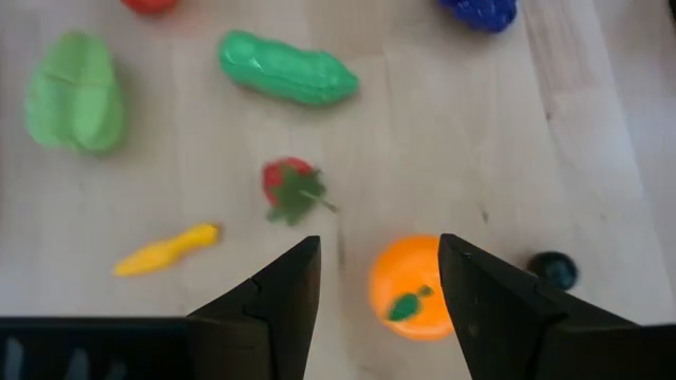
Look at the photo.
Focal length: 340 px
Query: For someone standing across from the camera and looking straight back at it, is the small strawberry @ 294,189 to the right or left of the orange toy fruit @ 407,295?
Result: right
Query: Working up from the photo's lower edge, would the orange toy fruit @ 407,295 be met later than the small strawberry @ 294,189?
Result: no
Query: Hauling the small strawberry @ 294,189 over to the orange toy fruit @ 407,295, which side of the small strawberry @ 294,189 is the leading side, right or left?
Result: right
